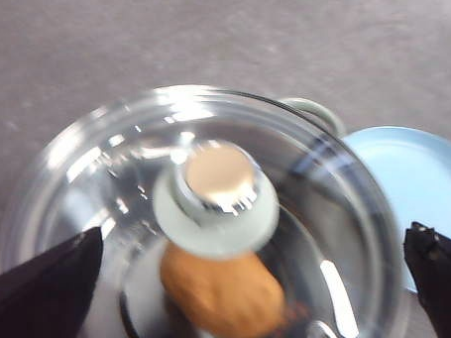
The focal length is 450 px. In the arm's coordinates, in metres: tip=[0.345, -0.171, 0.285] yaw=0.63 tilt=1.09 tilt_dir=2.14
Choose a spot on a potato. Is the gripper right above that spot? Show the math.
Potato: at (221, 294)
Going straight down, the gripper lands: below the picture
Gap right in the picture ≈ -0.006 m
Gap up in the picture ≈ 0.056 m
Picture right, in the arm's axes = (cos(yaw), sin(yaw)) = (cos(0.63), sin(0.63)) = (0.808, 0.589)
Picture up, in the arm's axes = (-sin(yaw), cos(yaw)) = (-0.589, 0.808)
Move = gap right · picture right + gap up · picture up = -0.006 · (0.808, 0.589) + 0.056 · (-0.589, 0.808) = (-0.038, 0.042) m
Goal = tip + move = (0.345, -0.171) + (-0.038, 0.042) = (0.307, -0.129) m
Distance to move = √((-0.038)² + 0.042²) = 0.057 m
Lined up (within 0.02 m)? 0.057 ≥ 0.02, so no
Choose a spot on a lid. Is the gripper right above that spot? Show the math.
Lid: at (111, 168)
Going straight down, the gripper lands: below the picture
Gap right in the picture ≈ -0.090 m
Gap up in the picture ≈ 0.138 m
Picture right, in the arm's axes = (cos(yaw), sin(yaw)) = (cos(0.63), sin(0.63)) = (0.808, 0.589)
Picture up, in the arm's axes = (-sin(yaw), cos(yaw)) = (-0.589, 0.808)
Move = gap right · picture right + gap up · picture up = -0.090 · (0.808, 0.589) + 0.138 · (-0.589, 0.808) = (-0.154, 0.058) m
Goal = tip + move = (0.345, -0.171) + (-0.154, 0.058) = (0.191, -0.113) m
Distance to move = √((-0.154)² + 0.058²) = 0.165 m
Lined up (within 0.02 m)? 0.165 ≥ 0.02, so no
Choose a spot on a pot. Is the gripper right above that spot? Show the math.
Pot: at (200, 248)
Going straight down, the gripper lands: below the picture
Gap right in the picture ≈ -0.020 m
Gap up in the picture ≈ 0.054 m
Picture right, in the arm's axes = (cos(yaw), sin(yaw)) = (cos(0.63), sin(0.63)) = (0.808, 0.589)
Picture up, in the arm's axes = (-sin(yaw), cos(yaw)) = (-0.589, 0.808)
Move = gap right · picture right + gap up · picture up = -0.020 · (0.808, 0.589) + 0.054 · (-0.589, 0.808) = (-0.048, 0.032) m
Goal = tip + move = (0.345, -0.171) + (-0.048, 0.032) = (0.297, -0.139) m
Distance to move = √((-0.048)² + 0.032²) = 0.058 m
Lined up (within 0.02 m)? 0.058 ≥ 0.02, so no
